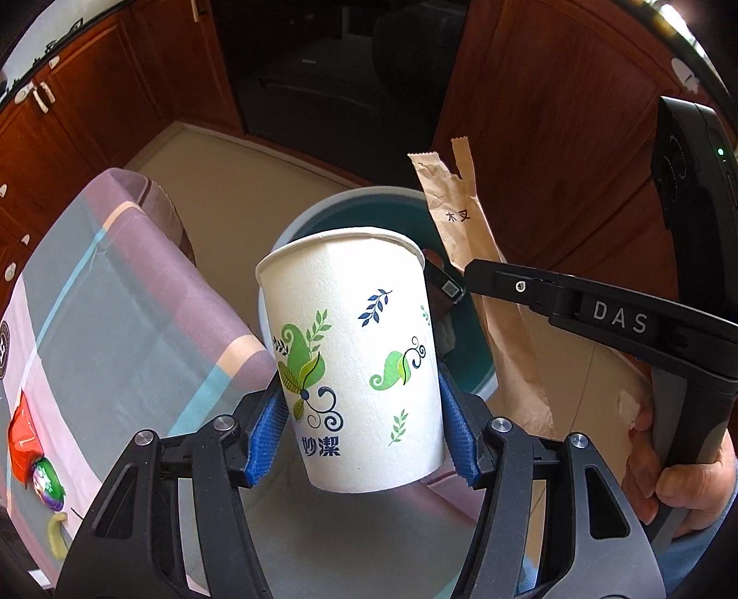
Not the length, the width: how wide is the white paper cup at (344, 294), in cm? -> My estimate is 5.2 centimetres.
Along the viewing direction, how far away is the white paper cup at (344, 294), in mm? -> 82 millimetres from the camera.
